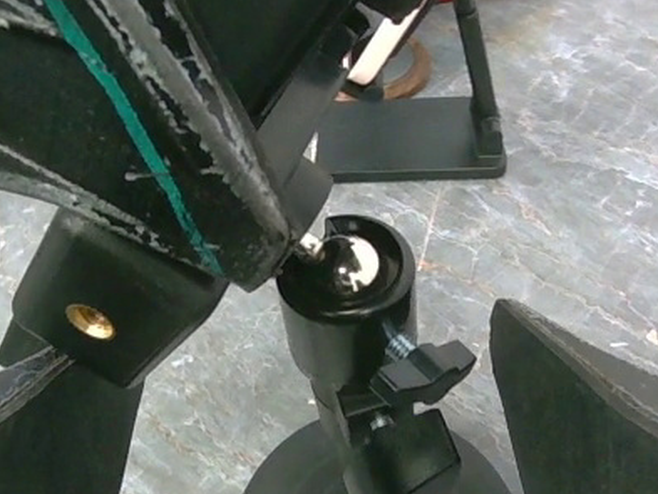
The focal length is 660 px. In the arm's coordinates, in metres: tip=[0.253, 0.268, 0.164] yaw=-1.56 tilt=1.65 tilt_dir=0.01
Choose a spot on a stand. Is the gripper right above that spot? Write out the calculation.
Stand: at (419, 138)
Where the gripper would land: (320, 318)
Gap right in the image: about 0.054 m
Gap up in the image: about 0.234 m
Image right, in the arm's axes = (cos(yaw), sin(yaw)) = (cos(-1.56), sin(-1.56)) = (0.011, -1.000)
Image up, in the arm's axes = (-sin(yaw), cos(yaw)) = (1.000, 0.011)
Move = gap right * image right + gap up * image up = 0.054 * (0.011, -1.000) + 0.234 * (1.000, 0.011) = (0.235, -0.051) m
Target = tip + move = (0.253, 0.268) + (0.235, -0.051) = (0.488, 0.217) m
Length of the move = sqrt(0.235^2 + (-0.051)^2) = 0.240 m
Lined up (within 0.02 m)? 0.240 >= 0.02, so no
